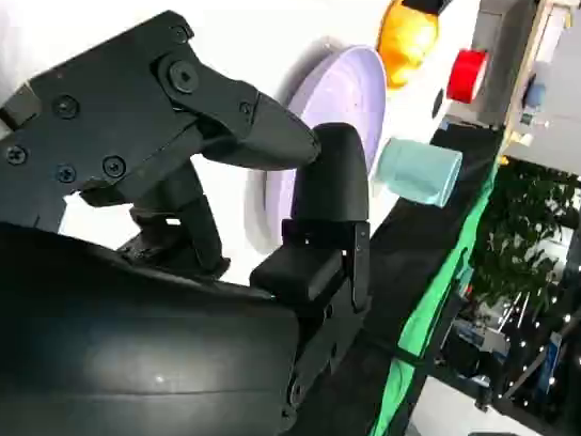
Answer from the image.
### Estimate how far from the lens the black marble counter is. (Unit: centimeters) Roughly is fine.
I don't see a black marble counter.

### What's the distance to the point at (x=535, y=119) from the camera position, in centimeters? Roughly is fine.
Somewhere near 225 centimetres.

### Let me know the depth of the point at (x=382, y=51). (Unit: centimeters) Roughly is fine.
Depth: 42 centimetres.

### how far the point at (x=562, y=72) from the plate at (x=332, y=108)
(Unit: centimeters) Roughly is fine.
It comes to 218 centimetres.

